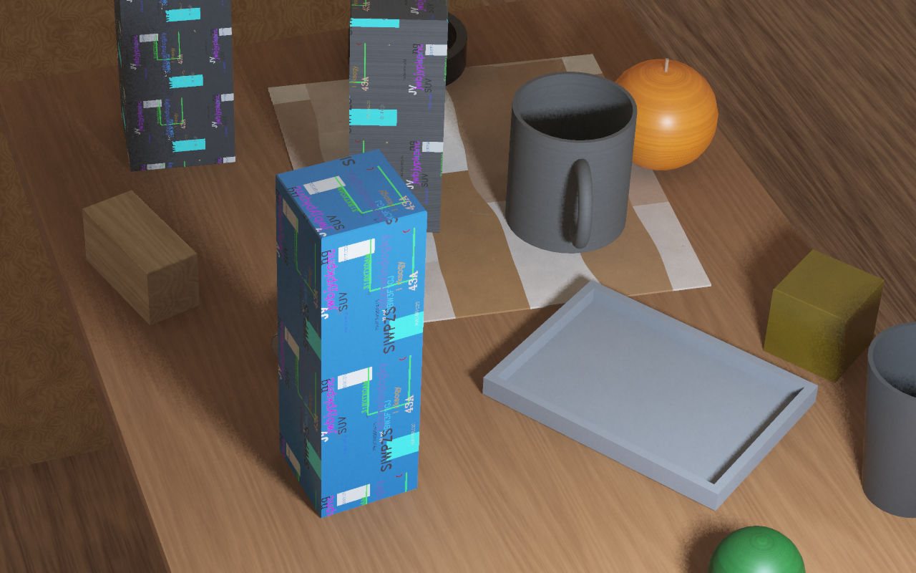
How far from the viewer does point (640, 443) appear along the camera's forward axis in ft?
4.786

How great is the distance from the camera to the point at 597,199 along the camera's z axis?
158.8 centimetres

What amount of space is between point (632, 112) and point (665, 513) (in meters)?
0.313

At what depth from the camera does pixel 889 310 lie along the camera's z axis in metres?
2.678

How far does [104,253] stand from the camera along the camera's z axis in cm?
155.6

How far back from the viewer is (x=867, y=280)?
1517 millimetres

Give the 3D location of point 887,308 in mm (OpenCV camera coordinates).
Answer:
(501, 25, 2681)

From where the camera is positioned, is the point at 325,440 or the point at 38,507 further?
the point at 38,507

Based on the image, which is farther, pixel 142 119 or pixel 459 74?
pixel 459 74

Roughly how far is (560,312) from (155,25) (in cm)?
34.7

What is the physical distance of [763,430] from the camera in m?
1.473

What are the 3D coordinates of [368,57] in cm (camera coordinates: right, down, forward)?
(-5.9, -15.2, 153.1)

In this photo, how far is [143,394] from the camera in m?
1.484

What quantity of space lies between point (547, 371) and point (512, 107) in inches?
7.68

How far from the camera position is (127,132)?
1.666 m

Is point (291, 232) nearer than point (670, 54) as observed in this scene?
Yes

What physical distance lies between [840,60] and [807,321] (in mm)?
1643

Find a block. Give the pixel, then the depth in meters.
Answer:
[141, 257], 1.522 meters

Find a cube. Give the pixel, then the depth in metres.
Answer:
[823,315], 1.493 metres
